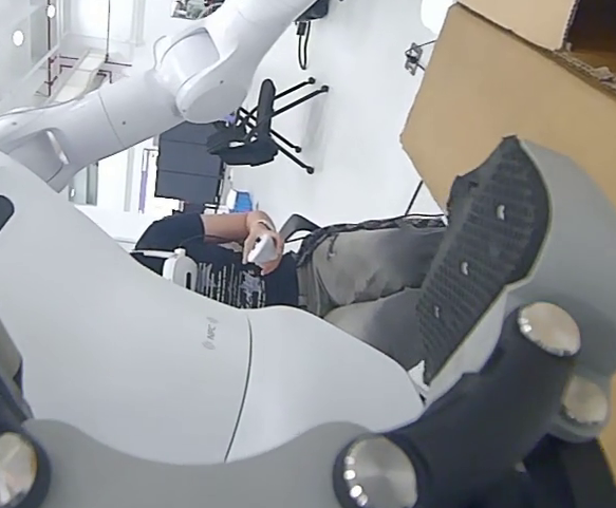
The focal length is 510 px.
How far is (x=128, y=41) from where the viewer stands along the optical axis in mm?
5966

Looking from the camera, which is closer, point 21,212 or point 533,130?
point 533,130

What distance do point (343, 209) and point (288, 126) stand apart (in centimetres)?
138.4

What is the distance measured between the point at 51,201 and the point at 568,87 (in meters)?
0.44

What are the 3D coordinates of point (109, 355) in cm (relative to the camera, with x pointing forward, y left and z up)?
(42.4, 16.6, -8.5)

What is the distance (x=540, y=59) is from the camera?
0.888ft

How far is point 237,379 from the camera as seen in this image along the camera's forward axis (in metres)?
0.48

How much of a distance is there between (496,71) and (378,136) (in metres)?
2.22

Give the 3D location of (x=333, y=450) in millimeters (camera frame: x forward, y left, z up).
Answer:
(67, -2, -23)

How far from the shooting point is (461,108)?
341 millimetres

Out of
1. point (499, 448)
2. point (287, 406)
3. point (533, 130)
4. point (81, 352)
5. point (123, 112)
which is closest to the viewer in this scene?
point (499, 448)

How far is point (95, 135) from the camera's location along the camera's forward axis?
24.24 inches

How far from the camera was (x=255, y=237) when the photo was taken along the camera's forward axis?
4.242 ft

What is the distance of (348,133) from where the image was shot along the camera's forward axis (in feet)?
9.46

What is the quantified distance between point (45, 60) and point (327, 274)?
20.993ft

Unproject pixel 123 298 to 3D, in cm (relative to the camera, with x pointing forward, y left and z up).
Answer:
(46.1, 17.1, -4.3)

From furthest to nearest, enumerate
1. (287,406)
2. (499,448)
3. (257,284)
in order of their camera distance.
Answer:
1. (257,284)
2. (287,406)
3. (499,448)

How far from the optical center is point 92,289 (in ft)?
1.45

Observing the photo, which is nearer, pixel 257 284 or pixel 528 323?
pixel 528 323

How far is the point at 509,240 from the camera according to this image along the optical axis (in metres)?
0.09

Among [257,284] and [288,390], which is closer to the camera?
[288,390]

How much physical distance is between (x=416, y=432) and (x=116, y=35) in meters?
6.98

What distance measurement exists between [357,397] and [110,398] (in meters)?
0.23
